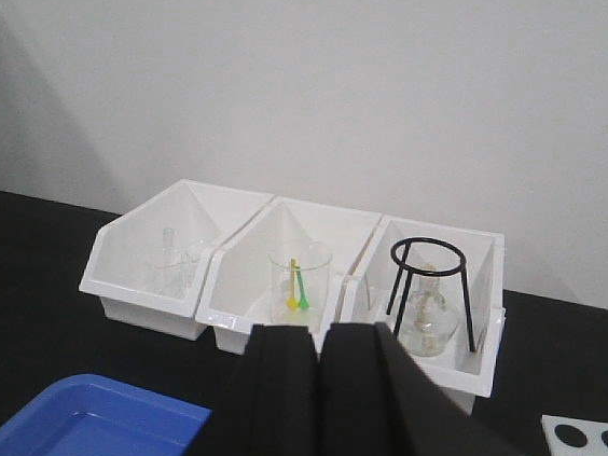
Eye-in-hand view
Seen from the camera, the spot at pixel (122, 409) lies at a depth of 532 millimeters.
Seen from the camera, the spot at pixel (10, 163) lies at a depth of 1026 millimeters.
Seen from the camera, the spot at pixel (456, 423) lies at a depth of 79 millimeters.
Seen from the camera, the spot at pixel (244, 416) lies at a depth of 84 millimeters.
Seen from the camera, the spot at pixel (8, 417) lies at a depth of 545 millimeters.
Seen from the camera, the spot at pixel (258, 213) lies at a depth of 719 millimeters.
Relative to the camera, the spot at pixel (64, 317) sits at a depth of 691 millimeters.
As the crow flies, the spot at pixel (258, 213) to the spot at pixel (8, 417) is 357 millimeters.
